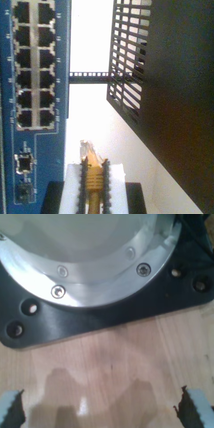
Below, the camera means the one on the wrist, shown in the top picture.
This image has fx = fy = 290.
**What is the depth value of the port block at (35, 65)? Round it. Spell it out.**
Nineteen centimetres

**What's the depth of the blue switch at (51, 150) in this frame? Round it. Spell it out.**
Twenty-two centimetres

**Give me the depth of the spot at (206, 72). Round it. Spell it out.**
Thirty centimetres

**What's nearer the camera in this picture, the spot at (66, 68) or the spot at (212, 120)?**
The spot at (66, 68)

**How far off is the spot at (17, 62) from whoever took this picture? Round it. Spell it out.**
Nineteen centimetres

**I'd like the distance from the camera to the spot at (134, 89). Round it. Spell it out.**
Fifty-one centimetres

